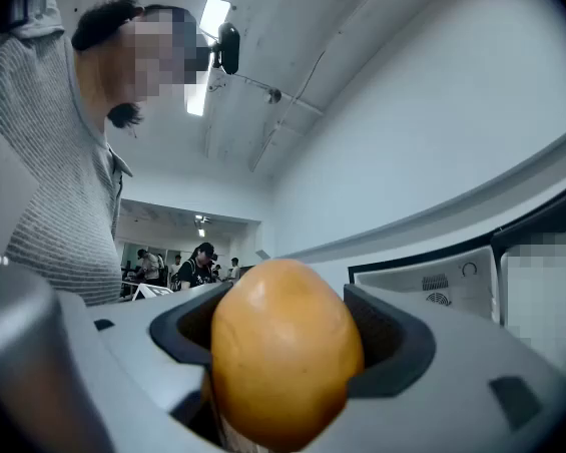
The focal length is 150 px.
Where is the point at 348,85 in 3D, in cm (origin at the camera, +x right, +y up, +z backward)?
(74.1, 156.8, -119.7)

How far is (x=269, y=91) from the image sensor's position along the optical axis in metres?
1.228

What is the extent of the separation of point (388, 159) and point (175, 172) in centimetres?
269.4

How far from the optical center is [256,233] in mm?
2661

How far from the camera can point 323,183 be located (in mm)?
1530

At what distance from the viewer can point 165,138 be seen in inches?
77.52

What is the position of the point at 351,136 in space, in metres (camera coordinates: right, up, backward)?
(0.646, 0.834, -1.199)

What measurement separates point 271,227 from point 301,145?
140.0 cm

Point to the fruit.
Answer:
(283, 361)

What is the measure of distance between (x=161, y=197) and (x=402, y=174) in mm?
2714

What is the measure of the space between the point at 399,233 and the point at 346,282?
0.650 metres

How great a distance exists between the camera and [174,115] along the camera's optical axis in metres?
1.631

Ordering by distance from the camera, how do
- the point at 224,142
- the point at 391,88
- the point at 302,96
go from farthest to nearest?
1. the point at 224,142
2. the point at 302,96
3. the point at 391,88

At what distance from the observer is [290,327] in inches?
2.52

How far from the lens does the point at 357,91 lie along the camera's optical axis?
109.0cm

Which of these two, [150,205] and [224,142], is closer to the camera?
[150,205]

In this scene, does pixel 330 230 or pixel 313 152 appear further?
pixel 313 152

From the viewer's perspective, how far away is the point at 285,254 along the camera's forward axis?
2.101m
